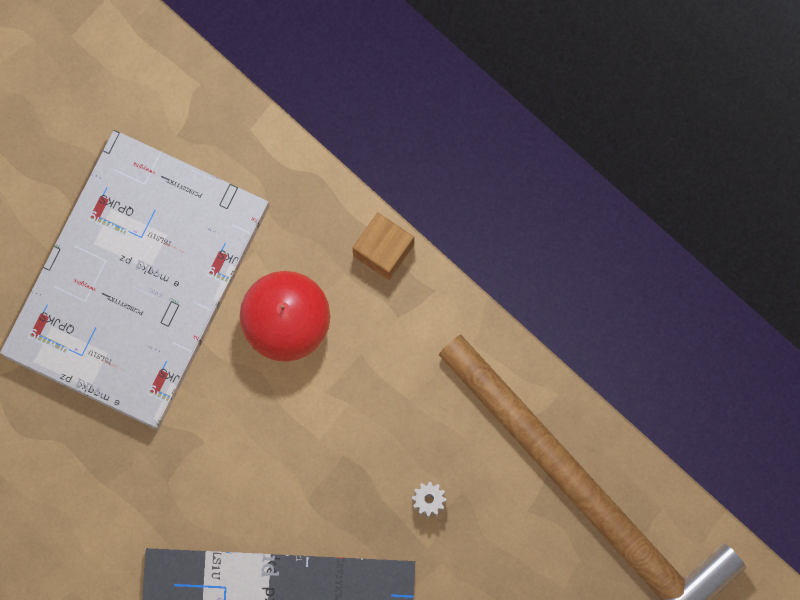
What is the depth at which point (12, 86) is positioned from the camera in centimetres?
218.0

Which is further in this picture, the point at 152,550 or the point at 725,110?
the point at 725,110

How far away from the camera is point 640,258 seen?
10.180 feet

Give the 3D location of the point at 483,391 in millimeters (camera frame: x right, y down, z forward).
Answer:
(67, 73, 2107)

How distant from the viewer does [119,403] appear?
6.924 ft

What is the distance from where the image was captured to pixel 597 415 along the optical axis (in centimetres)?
212.6

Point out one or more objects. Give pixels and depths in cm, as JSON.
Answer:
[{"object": "gear", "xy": [429, 493], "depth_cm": 209.6}]

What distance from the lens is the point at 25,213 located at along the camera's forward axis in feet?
7.086

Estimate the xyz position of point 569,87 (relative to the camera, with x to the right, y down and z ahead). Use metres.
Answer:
(0.188, -0.235, 2.912)

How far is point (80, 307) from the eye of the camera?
212.5 cm

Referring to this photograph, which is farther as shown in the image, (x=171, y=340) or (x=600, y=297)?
(x=600, y=297)

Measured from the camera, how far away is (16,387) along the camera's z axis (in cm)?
213.3

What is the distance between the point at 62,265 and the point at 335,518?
302 millimetres

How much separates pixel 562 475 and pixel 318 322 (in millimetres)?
229

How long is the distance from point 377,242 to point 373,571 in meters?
0.264

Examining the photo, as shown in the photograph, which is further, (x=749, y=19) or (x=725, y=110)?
(x=725, y=110)

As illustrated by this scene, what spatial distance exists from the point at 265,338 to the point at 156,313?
10.2 cm

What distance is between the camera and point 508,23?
9.480ft
